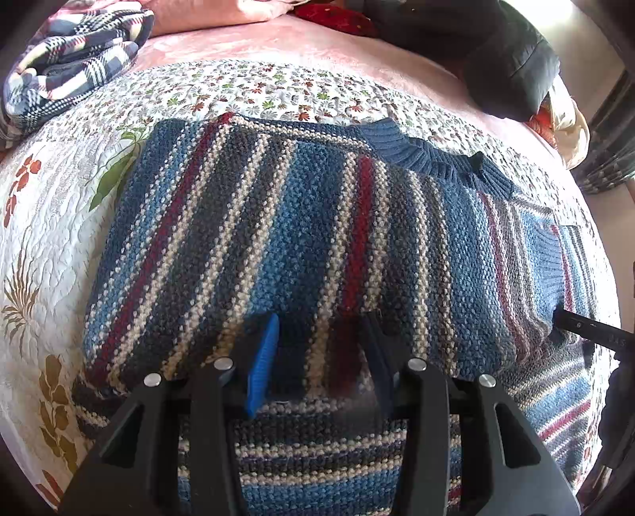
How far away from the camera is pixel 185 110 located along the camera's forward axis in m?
0.166

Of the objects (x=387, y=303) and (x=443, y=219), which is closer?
(x=387, y=303)

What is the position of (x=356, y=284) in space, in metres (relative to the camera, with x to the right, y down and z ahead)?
(0.018, 0.012, 0.117)

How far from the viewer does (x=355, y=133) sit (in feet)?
0.561

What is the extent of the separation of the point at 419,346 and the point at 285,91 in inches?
9.58

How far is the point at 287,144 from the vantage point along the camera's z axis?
14.4 centimetres

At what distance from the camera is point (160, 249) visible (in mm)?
105

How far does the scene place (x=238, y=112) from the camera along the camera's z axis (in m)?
0.174

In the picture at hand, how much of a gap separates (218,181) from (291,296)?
7.6cm

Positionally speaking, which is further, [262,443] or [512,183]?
[512,183]

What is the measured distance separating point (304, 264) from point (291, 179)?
0.053 m

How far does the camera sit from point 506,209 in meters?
0.162

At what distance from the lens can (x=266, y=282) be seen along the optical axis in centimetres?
11.2

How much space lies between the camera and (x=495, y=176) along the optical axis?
0.667 feet

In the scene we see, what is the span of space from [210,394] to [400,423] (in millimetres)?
95

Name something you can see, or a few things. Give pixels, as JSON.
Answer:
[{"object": "quilt", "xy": [52, 222]}]

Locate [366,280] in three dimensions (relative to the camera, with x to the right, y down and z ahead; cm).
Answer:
(2.3, 1.0, 11.8)

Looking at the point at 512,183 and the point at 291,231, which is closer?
the point at 291,231
